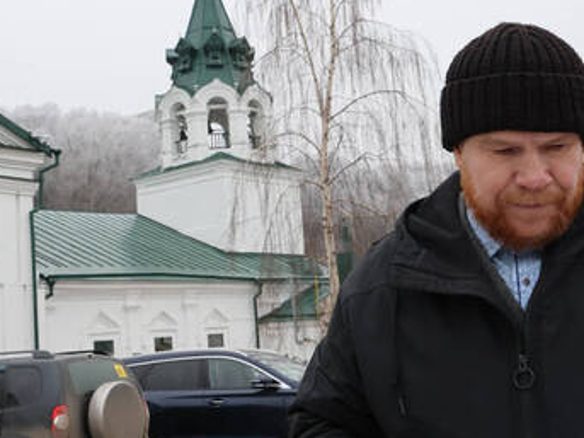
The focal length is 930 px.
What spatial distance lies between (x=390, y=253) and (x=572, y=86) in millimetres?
521

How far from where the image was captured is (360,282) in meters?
2.09

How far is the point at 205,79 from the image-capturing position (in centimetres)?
3346

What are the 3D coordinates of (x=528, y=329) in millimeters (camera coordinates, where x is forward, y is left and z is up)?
(1869, -471, -220)

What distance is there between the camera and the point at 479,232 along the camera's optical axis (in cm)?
202

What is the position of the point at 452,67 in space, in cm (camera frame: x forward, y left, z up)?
(205, -35, 33)

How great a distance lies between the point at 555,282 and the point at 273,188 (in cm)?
2463

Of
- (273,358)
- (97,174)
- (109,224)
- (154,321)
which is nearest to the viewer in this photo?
(273,358)

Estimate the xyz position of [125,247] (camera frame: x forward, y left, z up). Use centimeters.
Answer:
(2800, 507, -88)

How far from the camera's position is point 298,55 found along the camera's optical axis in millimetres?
18043

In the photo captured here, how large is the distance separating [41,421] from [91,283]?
14276 mm

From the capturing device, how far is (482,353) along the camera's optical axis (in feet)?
6.19

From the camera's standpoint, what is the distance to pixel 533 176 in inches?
74.5

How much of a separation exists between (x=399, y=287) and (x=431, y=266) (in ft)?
0.27

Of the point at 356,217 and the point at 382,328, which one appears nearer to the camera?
the point at 382,328

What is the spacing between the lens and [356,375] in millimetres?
2055

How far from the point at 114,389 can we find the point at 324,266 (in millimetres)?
9313

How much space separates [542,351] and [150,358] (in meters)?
12.2

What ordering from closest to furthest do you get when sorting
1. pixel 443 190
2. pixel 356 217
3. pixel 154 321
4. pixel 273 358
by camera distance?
pixel 443 190
pixel 273 358
pixel 356 217
pixel 154 321

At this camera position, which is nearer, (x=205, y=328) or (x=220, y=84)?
(x=205, y=328)

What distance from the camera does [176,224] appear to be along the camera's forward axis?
34.4 m

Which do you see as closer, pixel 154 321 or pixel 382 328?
pixel 382 328

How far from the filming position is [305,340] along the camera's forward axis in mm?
28298
